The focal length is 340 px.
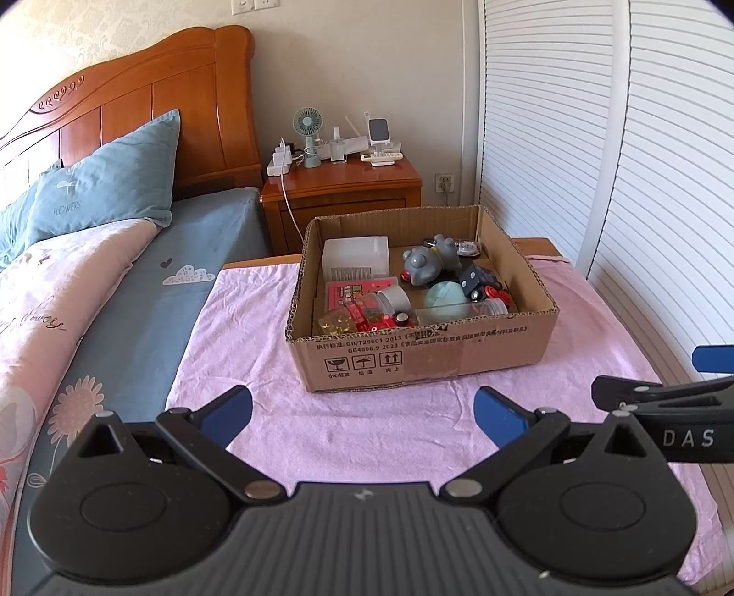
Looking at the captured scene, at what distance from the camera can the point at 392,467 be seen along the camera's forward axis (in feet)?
0.87

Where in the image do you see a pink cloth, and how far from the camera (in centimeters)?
(367,439), 28.7 centimeters

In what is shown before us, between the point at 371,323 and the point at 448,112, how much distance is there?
118.0cm

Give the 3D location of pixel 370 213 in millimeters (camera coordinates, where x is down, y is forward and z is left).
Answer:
(-132, 466, -11)

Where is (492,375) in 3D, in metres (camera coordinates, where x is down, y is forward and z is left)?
(0.068, 0.326, -0.131)

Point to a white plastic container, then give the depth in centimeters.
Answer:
(355, 259), 41.1 centimeters

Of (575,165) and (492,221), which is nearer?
(492,221)

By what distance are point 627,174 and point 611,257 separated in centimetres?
17.9

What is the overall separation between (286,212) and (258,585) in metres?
1.00

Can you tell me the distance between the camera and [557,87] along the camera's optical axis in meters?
0.62

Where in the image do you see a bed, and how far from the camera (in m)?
(115, 275), 0.652 m

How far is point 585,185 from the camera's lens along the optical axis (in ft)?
2.07

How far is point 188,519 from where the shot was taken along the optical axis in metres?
0.05

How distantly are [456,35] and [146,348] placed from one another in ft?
4.53

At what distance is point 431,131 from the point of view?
1195mm

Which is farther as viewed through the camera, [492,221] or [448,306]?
[492,221]

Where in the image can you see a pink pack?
[355, 291]

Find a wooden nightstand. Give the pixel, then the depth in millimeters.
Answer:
(341, 188), 923 millimeters

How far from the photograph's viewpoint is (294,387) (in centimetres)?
33.5

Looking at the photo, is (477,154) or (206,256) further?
(477,154)

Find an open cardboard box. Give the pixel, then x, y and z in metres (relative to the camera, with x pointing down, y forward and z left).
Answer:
(427, 352), at (0.039, 0.297, -0.057)

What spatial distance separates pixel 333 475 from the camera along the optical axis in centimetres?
26.2

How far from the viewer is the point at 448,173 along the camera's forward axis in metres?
1.31
